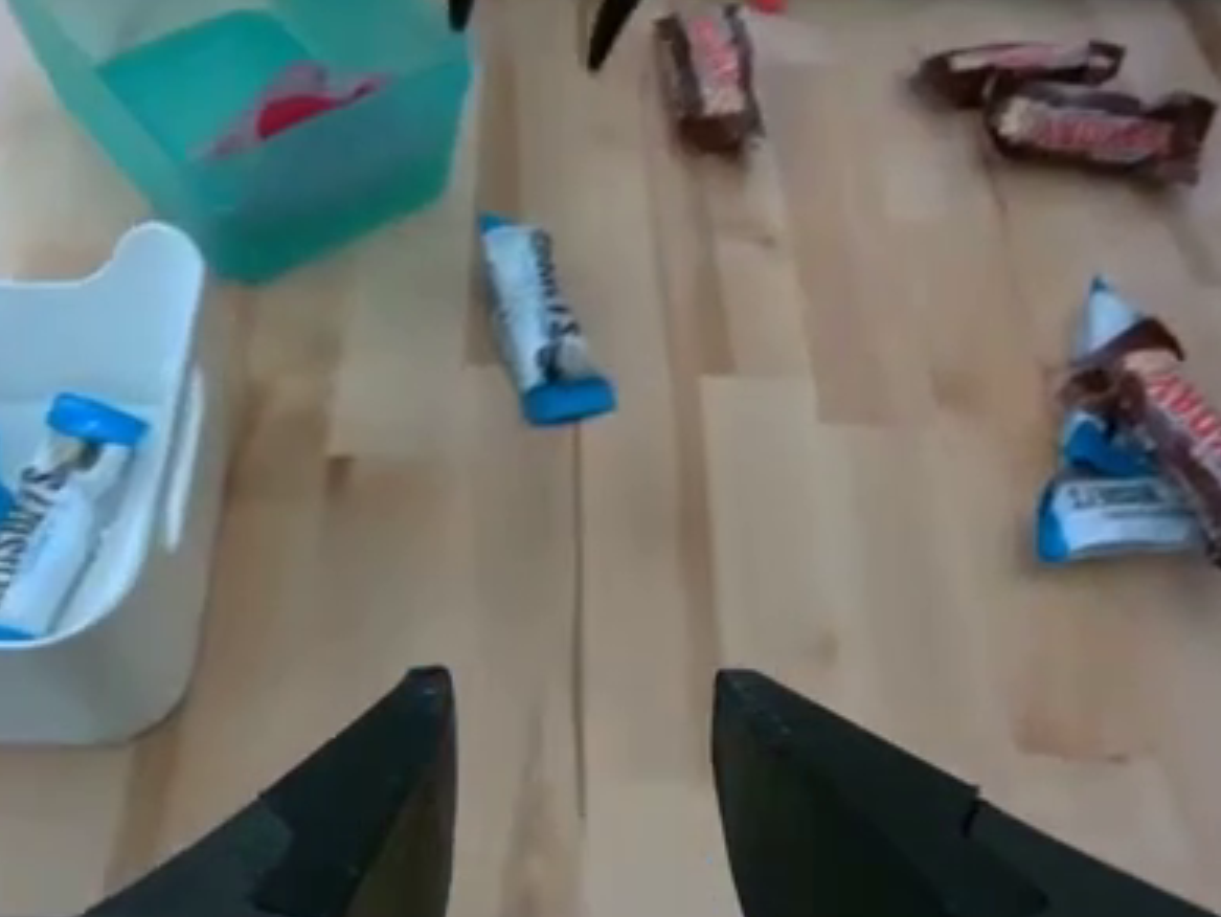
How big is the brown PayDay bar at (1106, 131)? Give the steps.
Actual span: about 9.3 cm
Edges: (986, 123), (1205, 139)
Span in pixels = sqrt((1205 - 986)^2 + (139 - 123)^2) = 220 px
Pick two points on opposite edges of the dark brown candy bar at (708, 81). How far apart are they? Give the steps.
Actual span: about 3.8 cm
Edges: (664, 88), (751, 76)
Span in pixels = sqrt((751 - 664)^2 + (88 - 76)^2) = 88 px
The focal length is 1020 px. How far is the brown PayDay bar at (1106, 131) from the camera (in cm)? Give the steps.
Depth = focal length * actual span / span in pixels = 1020 * 9.3 / 220 = 43.1 cm
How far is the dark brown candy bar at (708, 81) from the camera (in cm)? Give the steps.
Depth = focal length * actual span / span in pixels = 1020 * 3.8 / 88 = 44.0 cm
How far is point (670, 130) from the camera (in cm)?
45.3
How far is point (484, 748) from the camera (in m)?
0.301
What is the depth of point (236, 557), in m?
0.332
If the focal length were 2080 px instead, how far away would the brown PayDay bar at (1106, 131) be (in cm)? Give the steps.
Depth = focal length * actual span / span in pixels = 2080 * 9.3 / 220 = 87.9 cm
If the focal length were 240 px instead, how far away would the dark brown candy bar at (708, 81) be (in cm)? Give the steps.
Depth = focal length * actual span / span in pixels = 240 * 3.8 / 88 = 10.4 cm
